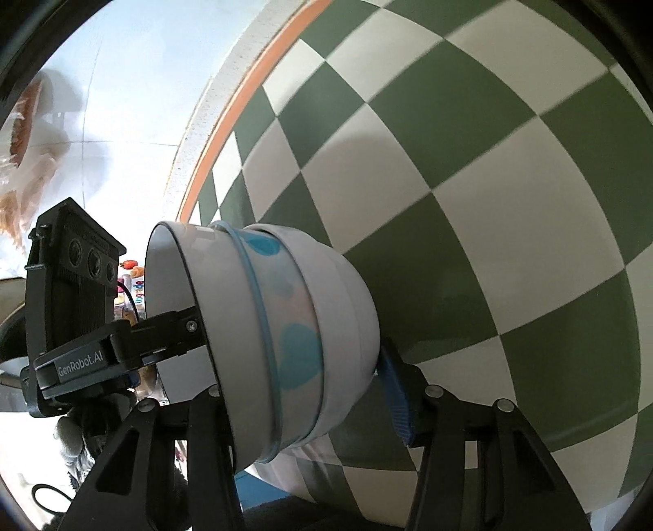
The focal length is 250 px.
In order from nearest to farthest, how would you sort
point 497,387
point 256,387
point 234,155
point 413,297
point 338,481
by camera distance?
point 256,387 < point 497,387 < point 413,297 < point 338,481 < point 234,155

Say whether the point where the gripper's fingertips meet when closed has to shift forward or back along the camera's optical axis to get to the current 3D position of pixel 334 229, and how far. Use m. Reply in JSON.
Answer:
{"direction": "forward", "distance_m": 0.032}

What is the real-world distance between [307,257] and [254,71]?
0.31 m

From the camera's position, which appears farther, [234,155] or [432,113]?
[234,155]

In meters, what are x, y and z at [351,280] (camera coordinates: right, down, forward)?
(0.011, 0.002, 0.110)

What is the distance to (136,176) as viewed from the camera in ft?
1.16

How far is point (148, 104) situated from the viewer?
0.23 meters

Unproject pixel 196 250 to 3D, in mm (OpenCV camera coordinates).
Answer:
(-41, -8, 73)

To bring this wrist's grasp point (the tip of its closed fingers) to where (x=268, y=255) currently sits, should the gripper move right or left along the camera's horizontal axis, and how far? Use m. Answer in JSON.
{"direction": "left", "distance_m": 0.021}

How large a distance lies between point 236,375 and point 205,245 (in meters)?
0.04

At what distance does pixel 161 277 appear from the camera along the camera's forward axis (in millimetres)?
137

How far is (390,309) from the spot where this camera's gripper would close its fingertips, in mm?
40

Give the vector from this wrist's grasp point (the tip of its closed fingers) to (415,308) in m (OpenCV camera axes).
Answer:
(0.046, -0.020, -0.004)

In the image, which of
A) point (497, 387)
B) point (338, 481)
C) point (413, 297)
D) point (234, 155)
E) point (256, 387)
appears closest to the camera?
point (256, 387)

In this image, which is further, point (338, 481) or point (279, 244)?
point (338, 481)

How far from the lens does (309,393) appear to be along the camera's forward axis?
0.277ft

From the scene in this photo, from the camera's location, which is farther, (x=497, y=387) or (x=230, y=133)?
(x=230, y=133)

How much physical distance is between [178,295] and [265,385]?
110 millimetres

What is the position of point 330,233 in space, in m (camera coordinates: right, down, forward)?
(0.003, -0.028, 0.164)

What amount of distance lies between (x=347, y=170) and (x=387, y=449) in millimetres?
187

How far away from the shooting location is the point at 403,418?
7.5 centimetres

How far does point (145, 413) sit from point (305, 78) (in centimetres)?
25.3

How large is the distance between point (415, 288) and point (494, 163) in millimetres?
75

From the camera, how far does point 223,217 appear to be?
291 millimetres

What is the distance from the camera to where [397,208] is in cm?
12.9

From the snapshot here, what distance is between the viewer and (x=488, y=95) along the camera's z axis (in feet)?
0.27

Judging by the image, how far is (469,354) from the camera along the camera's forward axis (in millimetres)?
103
